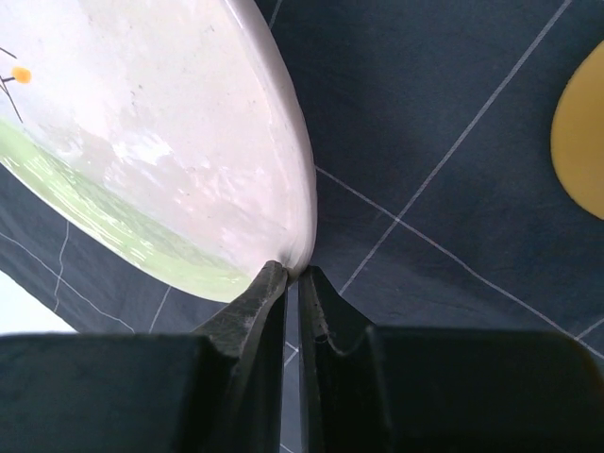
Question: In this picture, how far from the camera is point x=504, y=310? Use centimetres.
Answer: 16.0 centimetres

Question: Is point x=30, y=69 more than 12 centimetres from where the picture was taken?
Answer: yes

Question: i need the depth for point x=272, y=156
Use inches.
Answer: 5.1 inches

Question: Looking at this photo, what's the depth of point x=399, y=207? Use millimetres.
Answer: 160 millimetres

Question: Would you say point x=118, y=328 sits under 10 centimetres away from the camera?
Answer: no

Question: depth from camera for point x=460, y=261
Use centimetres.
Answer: 15.9 centimetres

